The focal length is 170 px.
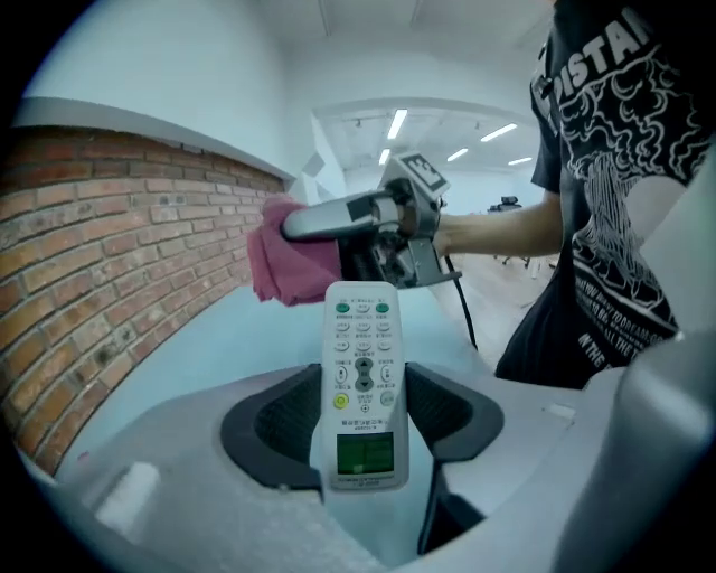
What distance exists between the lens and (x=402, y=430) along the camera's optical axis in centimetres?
7.1

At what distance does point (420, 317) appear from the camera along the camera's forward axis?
33.8 centimetres

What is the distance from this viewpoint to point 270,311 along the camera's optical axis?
0.447 m

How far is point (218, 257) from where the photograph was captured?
0.615m

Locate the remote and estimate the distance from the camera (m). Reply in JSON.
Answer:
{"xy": [360, 382], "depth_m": 0.082}

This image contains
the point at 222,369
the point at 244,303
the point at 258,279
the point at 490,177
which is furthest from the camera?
the point at 490,177

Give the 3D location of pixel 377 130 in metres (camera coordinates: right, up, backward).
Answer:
(0.356, 3.216, -2.823)

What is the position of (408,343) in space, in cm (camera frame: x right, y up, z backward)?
(8.3, -10.3, -27.5)

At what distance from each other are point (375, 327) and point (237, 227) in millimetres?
979

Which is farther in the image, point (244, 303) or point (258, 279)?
point (244, 303)

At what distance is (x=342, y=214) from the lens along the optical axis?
129 mm

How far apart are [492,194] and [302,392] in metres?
5.604

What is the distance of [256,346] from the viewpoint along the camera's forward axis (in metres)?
0.308

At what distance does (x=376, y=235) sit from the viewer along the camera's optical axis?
167 millimetres

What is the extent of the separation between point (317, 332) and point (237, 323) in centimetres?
25.9

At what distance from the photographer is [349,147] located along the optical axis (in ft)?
11.403

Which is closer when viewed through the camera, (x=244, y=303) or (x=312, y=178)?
(x=244, y=303)

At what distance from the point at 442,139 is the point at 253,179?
4478 millimetres
